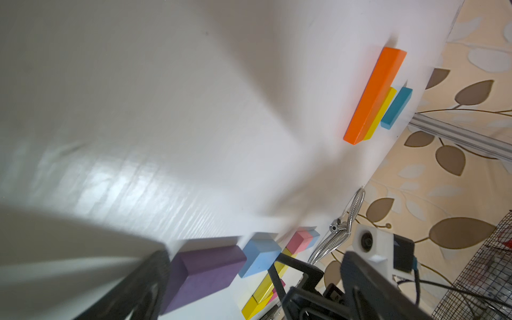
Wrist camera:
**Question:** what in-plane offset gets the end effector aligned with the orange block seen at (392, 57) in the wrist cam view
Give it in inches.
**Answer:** right by 4.8 inches, then up by 3.6 inches

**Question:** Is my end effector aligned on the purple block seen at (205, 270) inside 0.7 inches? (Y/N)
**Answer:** N

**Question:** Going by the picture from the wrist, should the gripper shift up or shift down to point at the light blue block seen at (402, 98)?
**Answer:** up

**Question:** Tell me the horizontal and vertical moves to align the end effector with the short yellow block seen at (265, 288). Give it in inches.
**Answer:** right by 0.6 inches, then down by 7.8 inches

